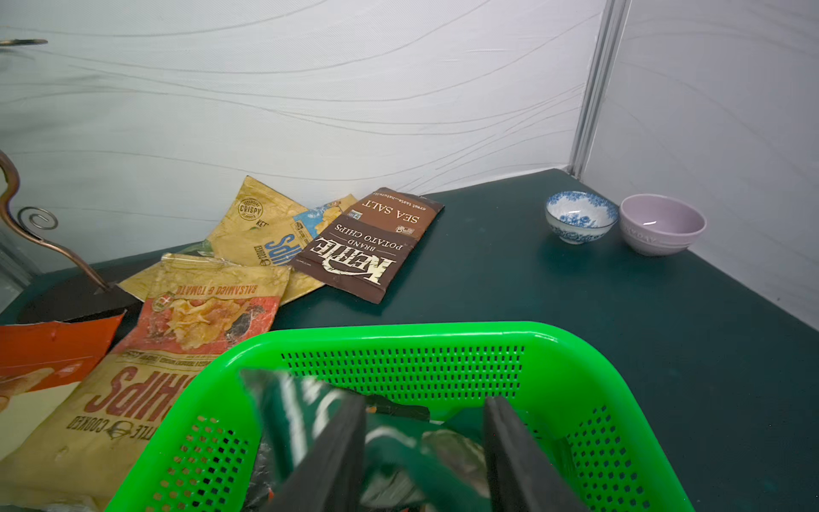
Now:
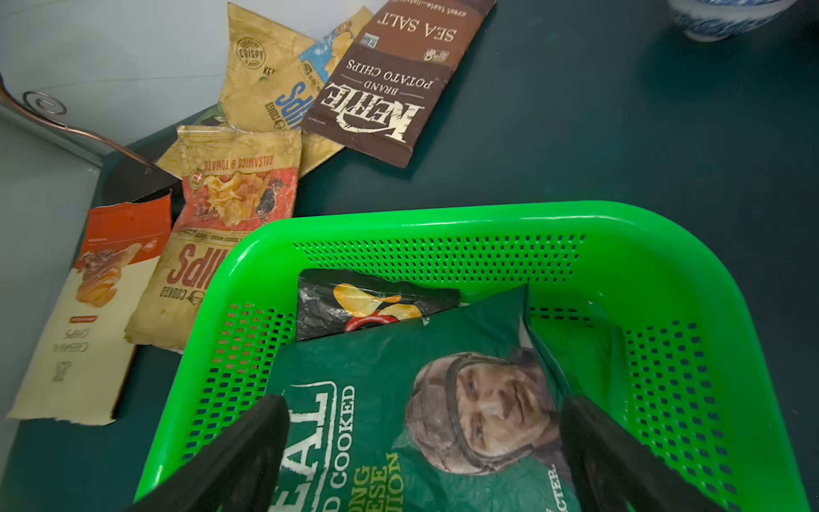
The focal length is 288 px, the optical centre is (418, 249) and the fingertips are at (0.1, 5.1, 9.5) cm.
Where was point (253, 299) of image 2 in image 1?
[220, 414]
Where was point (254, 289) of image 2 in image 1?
[225, 402]
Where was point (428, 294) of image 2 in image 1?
[401, 407]
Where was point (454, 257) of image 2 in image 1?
[420, 369]
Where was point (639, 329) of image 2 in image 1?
[574, 429]
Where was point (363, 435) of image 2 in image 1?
out of view
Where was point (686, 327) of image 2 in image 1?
[601, 411]
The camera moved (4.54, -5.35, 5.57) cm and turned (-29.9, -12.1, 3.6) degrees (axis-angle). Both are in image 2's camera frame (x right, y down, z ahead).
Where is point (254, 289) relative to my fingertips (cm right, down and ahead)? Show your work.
In image 1: (225, 402)
Lens distortion: small
Corrected for the turn = (225, 402) rotated by (29.9, 12.1, -3.6) degrees = (323, 240)
Disparity in x = 323 - 254 = 69 px
Pixels from centre = 323 - 418 = -95 px
Depth = (focal length * move right - pixels from centre * move ahead) / disparity = (288 * 4.54 - (-95) * 5.57) / 69 = (1307.52 - (-529.15)) / 69 = 1836.67 / 69 = 26.6 cm
Right of the camera: about -15.2 cm
Down from the camera: about 3.4 cm
From the fingertips = (right, down, depth) - fingertips = (-15.2, 3.4, 26.6) - (0.1, 5.1, 9.5) = (-15.3, -1.7, 17.1) cm
Between the fingers? no
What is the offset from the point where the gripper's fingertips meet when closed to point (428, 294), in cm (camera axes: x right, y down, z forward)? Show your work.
In image 1: (401, 407)
Lens distortion: small, but non-square pixels can throw off triangulation
Depth by eye: about 27.7 cm
Right of the camera: about 1.0 cm
Down from the camera: about 4.0 cm
From the fingertips = (right, down, depth) - fingertips = (1.0, 4.0, 27.7) - (0.1, 5.1, 9.5) = (0.9, -1.1, 18.2) cm
Between the fingers? no
